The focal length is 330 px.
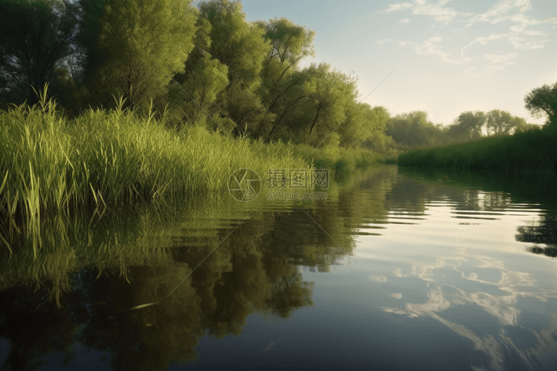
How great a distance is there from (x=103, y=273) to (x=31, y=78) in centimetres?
3288

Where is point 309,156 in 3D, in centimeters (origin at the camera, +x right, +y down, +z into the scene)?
(177, -164, 1842)

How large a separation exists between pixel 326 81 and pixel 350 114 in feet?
19.5

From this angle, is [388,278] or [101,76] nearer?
[388,278]

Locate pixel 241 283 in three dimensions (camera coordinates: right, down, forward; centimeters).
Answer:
(-31, 80, 268)

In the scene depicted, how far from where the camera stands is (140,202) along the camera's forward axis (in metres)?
7.04

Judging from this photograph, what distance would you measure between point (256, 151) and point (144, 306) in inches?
471

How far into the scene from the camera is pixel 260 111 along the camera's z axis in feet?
87.9

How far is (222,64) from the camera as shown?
76.5 ft

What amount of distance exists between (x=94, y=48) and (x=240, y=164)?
728 inches

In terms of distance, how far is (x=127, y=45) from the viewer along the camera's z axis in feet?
57.6

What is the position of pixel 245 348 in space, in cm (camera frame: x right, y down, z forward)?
(-18, 89, 178)

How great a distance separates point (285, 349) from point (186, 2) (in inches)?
877

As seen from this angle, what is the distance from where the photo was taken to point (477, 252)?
370cm

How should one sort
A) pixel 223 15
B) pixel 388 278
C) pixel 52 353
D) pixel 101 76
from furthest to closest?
pixel 223 15
pixel 101 76
pixel 388 278
pixel 52 353

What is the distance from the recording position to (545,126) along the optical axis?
24734 millimetres

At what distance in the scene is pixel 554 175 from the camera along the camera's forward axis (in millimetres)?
20297

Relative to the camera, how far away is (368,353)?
1.75 metres

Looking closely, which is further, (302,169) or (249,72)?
(249,72)

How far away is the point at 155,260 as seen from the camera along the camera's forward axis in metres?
3.21

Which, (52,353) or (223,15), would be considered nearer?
(52,353)

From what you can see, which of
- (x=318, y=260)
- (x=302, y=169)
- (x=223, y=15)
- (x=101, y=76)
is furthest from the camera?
(x=223, y=15)

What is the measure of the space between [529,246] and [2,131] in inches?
307
